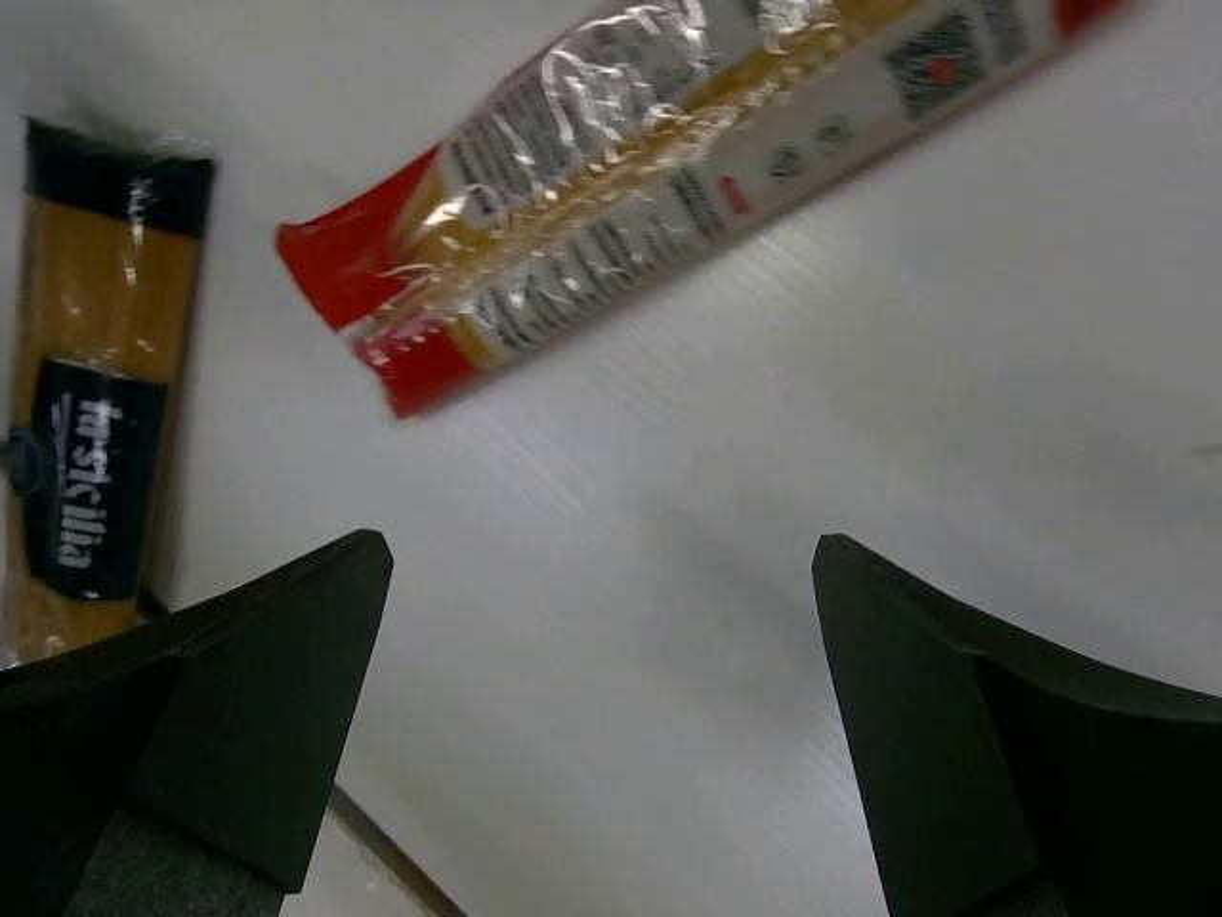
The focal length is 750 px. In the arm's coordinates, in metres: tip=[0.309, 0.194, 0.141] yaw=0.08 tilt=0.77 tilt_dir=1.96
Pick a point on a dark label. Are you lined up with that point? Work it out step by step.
Dark label: pixel (83, 467)
Where the gripper would land if lowered straight down: (714, 459)
Offset right in the image ~ -0.272 m
Offset up in the image ~ -0.012 m
Image right, in the arm's axes = (cos(yaw), sin(yaw)) = (cos(0.08), sin(0.08)) = (0.997, 0.080)
Image up, in the arm's axes = (-sin(yaw), cos(yaw)) = (-0.080, 0.997)
Move = offset right * image right + offset up * image up = -0.272 * (0.997, 0.080) + (-0.012) * (-0.080, 0.997) = (-0.270, -0.034) m
New position = tip + move = (0.309, 0.194) + (-0.270, -0.034) = (0.039, 0.160) m
Distance to move = sqrt((-0.270)**2 + (-0.034)**2) = 0.272 m
Lined up (within 0.02 m)? 0.272 >= 0.02, so no
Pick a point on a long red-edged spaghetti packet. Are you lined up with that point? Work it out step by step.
Long red-edged spaghetti packet: pixel (673, 123)
Where the gripper would land if lowered straight down: (714, 459)
Offset right in the image ~ -0.009 m
Offset up in the image ~ 0.105 m
Image right, in the arm's axes = (cos(yaw), sin(yaw)) = (cos(0.08), sin(0.08)) = (0.997, 0.080)
Image up, in the arm's axes = (-sin(yaw), cos(yaw)) = (-0.080, 0.997)
Move = offset right * image right + offset up * image up = -0.009 * (0.997, 0.080) + 0.105 * (-0.080, 0.997) = (-0.017, 0.104) m
New position = tip + move = (0.309, 0.194) + (-0.017, 0.104) = (0.292, 0.298) m
Distance to move = sqrt((-0.017)**2 + 0.104**2) = 0.105 m
Lined up (within 0.02 m)? 0.105 >= 0.02, so no
